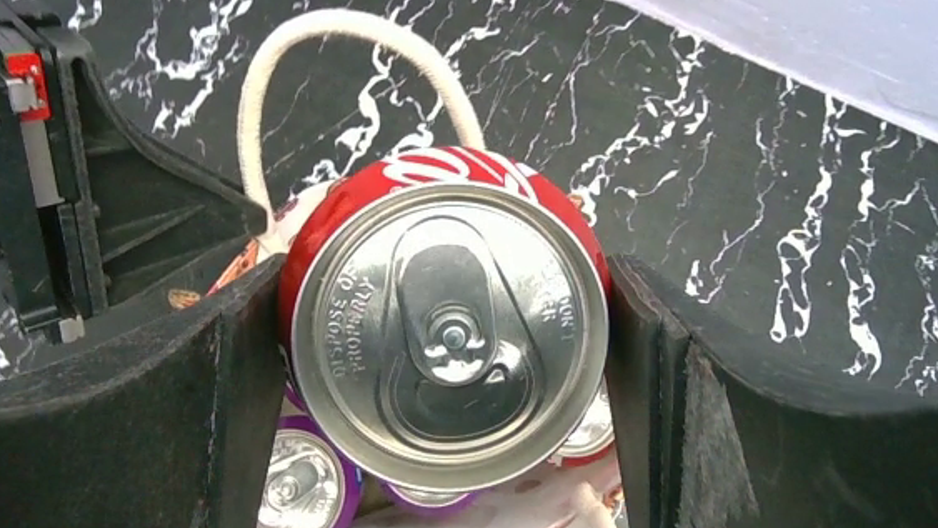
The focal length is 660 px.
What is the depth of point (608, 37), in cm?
51.4
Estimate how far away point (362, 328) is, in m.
0.116
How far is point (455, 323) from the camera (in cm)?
11.7
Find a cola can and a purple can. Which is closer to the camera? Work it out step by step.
Cola can: at (442, 295), depth: about 11.7 cm
Purple can: at (312, 490), depth: about 29.6 cm
Depths: 11.7 < 29.6
Closer to the camera: cola can
